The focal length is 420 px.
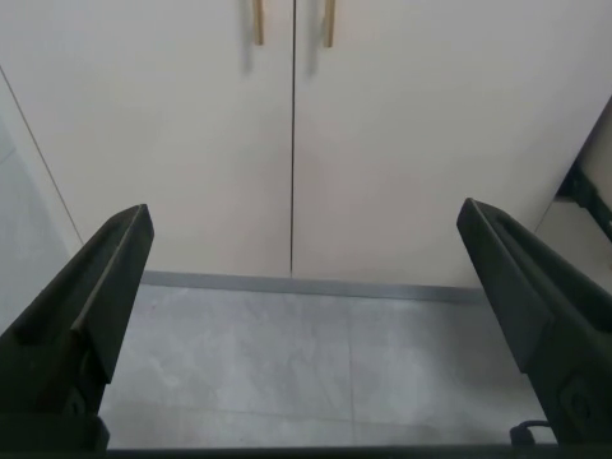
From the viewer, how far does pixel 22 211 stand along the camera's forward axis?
0.65 m

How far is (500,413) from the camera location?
2.534 feet

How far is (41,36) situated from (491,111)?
595mm

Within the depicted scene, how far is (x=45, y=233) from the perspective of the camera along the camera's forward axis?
2.358 ft

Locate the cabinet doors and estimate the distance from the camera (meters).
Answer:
[284, 116], 0.578 meters

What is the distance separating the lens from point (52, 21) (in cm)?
49.1

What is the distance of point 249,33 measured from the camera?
1.638ft

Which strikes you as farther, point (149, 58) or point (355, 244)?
point (355, 244)

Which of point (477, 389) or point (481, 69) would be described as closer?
point (481, 69)

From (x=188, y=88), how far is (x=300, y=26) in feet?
0.56

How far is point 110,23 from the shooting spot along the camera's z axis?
49.2cm

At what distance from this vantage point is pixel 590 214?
2.054 feet

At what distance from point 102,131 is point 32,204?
0.691 feet

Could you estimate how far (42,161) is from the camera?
64.3cm

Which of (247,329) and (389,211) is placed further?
(247,329)

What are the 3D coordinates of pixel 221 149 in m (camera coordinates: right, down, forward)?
(-0.129, -0.121, 0.617)

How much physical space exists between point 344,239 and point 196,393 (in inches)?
16.25

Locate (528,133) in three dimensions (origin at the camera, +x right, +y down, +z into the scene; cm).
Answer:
(30.5, -13.3, 58.8)
